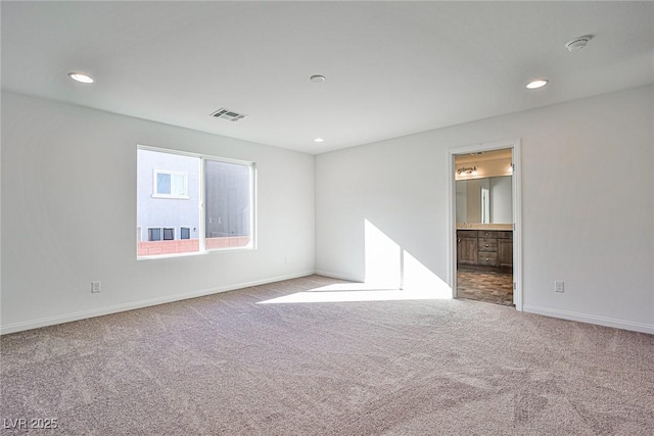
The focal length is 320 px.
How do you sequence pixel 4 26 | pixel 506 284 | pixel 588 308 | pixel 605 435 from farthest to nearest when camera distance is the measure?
pixel 506 284, pixel 588 308, pixel 4 26, pixel 605 435

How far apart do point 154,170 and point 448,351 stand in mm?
4278

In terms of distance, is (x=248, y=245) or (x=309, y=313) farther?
(x=248, y=245)

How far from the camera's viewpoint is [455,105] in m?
3.79

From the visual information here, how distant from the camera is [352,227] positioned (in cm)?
597

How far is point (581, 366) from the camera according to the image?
2.52 m

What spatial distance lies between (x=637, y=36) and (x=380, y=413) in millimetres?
3189

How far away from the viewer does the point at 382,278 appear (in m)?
5.51

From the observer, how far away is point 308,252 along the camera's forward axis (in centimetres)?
651

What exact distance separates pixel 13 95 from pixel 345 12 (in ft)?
11.8

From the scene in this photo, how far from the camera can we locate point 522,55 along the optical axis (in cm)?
264

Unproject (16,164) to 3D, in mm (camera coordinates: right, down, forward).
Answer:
(-3242, -555, 3355)

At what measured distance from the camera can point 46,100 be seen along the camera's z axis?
3.53 m

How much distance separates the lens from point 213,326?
3.52 metres

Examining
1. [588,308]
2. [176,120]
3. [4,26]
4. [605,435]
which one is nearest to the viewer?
[605,435]

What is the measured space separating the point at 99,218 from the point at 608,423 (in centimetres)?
499

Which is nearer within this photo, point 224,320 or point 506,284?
point 224,320

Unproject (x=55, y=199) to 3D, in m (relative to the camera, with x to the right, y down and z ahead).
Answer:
(-3.04, -0.21, 3.59)

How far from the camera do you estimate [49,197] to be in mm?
3555

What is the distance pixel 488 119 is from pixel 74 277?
5.50m

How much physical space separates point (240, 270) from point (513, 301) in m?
4.11

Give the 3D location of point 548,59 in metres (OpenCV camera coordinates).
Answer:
(1.87, -1.34, 2.71)

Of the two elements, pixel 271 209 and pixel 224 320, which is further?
pixel 271 209
